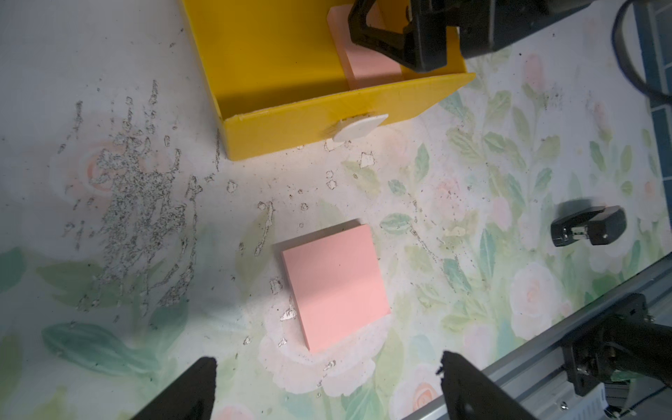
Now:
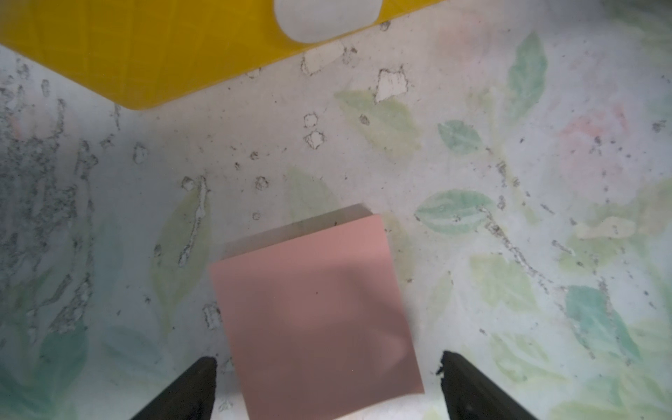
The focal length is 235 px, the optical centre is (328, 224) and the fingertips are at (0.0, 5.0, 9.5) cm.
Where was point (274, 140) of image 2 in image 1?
[311, 183]
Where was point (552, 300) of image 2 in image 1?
[438, 266]
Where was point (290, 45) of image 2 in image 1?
[323, 138]
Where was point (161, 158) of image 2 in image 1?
[245, 190]
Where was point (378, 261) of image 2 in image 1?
[368, 249]
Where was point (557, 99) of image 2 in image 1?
[433, 173]
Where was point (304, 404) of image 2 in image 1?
[334, 327]
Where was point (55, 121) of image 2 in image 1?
[172, 162]
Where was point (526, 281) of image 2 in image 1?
[427, 257]
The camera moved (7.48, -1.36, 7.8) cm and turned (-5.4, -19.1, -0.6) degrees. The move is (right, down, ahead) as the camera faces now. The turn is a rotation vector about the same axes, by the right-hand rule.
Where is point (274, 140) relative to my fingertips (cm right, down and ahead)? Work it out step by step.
Same point in image 1: (311, 183)
Lens distortion: small
Without the rotation = (311, 183) rotated by (5.4, 19.1, 0.6) degrees = (392, 158)
Disparity in x = 392 - 274 = 118 px
Pixels from centre = 392 - 328 = 64 px
Depth = (focal length * move right - pixels from centre * move ahead) / disparity = (235 * 7.48 - 64 * 7.8) / 118 = (1757.8 - 499.2) / 118 = 1258.6 / 118 = 10.7 cm
Right of the camera ~ -2.4 cm
Down from the camera ~ -3.6 cm
Offset = (right, down, depth) - fingertips = (-2.4, -3.6, 10.7) - (0.0, 5.0, 9.5) = (-2.4, -8.6, 1.2) cm
Between the fingers? no
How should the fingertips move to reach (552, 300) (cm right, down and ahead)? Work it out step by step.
Same point in image 1: (438, 266)
Lens distortion: small
Without the rotation = (438, 266) rotated by (5.4, 19.1, 0.6) degrees = (553, 253)
Disparity in y = 253 - 300 = -47 px
Pixels from centre = 253 - 224 = 29 px
Depth = (focal length * move down - pixels from centre * move ahead) / disparity = (235 * (-1.36) - 29 * 7.8) / (-47) = (-319.6 - 226.2) / (-47) = -545.8 / (-47) = 11.6 cm
Right of the camera ~ 11.1 cm
Down from the camera ~ 3.5 cm
Offset = (right, down, depth) - fingertips = (11.1, 3.5, 11.6) - (0.0, 5.0, 9.5) = (11.1, -1.5, 2.1) cm
Between the fingers? no
